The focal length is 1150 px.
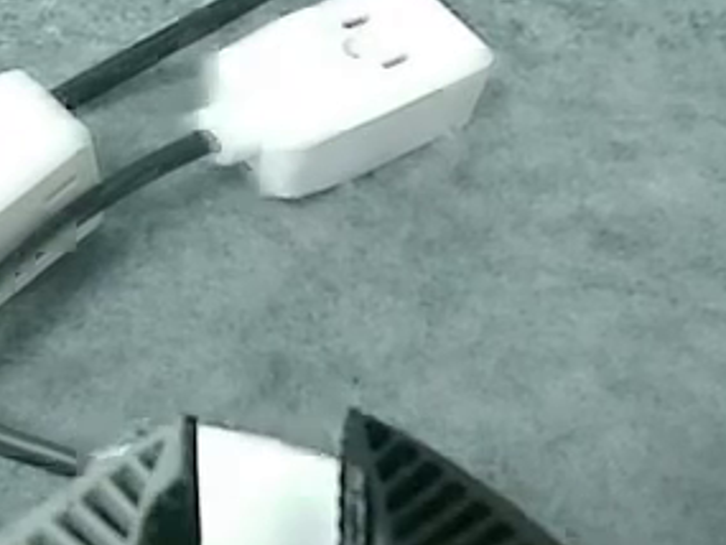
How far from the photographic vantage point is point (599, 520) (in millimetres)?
192

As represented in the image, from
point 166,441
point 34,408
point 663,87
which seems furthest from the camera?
point 663,87

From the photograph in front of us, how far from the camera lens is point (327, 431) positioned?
0.632 ft

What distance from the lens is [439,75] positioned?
21.1 cm

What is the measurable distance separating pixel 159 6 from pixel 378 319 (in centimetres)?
8.4

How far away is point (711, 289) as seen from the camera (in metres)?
0.221

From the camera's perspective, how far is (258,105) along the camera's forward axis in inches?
7.93

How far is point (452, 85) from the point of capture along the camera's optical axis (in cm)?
21.2

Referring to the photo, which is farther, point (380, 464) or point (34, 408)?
point (34, 408)

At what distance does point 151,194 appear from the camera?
211mm

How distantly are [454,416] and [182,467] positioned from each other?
0.088 meters

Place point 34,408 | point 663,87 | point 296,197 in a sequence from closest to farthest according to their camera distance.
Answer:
point 34,408 → point 296,197 → point 663,87

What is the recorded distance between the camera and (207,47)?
0.761 feet

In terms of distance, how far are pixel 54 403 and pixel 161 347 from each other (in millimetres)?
20

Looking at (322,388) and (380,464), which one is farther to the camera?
(322,388)

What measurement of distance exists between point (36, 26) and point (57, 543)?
0.493ft

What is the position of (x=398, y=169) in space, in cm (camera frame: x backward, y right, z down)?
(-22.3, 0.7, -2.0)

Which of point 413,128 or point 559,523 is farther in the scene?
point 413,128

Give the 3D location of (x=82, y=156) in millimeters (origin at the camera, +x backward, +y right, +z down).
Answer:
(-181, -45, -18)

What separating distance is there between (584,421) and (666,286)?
3.5 cm

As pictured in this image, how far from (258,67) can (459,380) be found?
0.066 m

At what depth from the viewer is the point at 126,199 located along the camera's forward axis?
0.688ft

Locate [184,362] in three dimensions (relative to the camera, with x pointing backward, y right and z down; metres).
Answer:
(-0.195, -0.030, 0.015)
